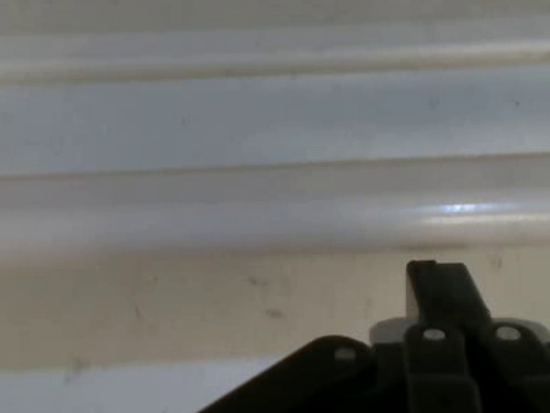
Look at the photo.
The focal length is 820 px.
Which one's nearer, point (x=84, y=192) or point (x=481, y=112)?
point (x=84, y=192)

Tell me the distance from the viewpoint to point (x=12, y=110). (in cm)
approx. 31.6 centimeters

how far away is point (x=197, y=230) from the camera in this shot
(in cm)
approx. 18.4 centimeters

